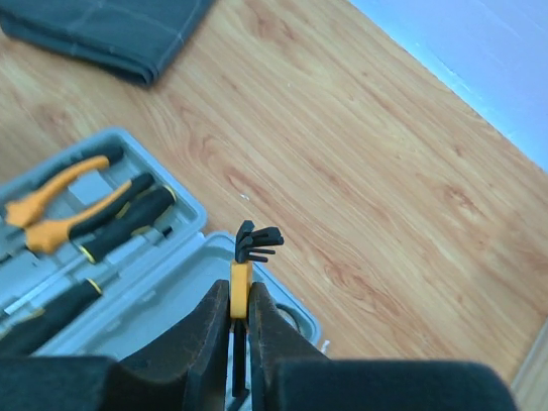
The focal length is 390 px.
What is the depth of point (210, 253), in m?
0.324
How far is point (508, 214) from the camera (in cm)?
45.8
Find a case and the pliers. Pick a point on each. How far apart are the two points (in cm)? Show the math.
Case: pixel (167, 273), depth: about 29.6 cm
Pliers: pixel (23, 231), depth: about 28.0 cm
Offset across the image: about 10.5 cm
Depth offset = 29.6 - 28.0 = 1.6 cm
Distance = sqrt(offset across the image^2 + depth offset^2) = sqrt(10.5^2 + 1.6^2) = 10.6 cm
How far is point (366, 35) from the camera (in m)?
0.525
